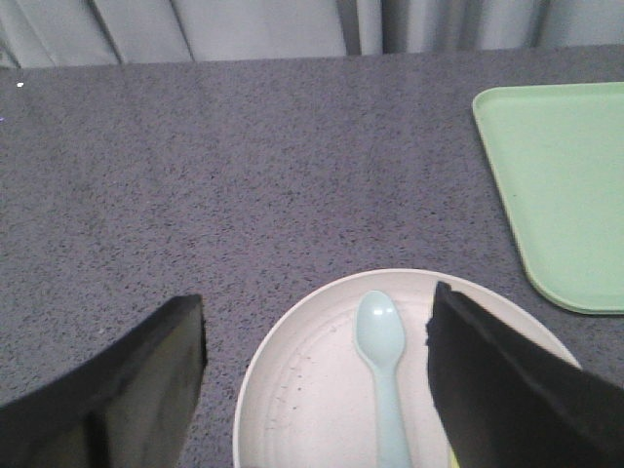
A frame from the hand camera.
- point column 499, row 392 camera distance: 8.3 cm.
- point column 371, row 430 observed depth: 28.5 cm.
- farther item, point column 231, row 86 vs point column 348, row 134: Point column 231, row 86.
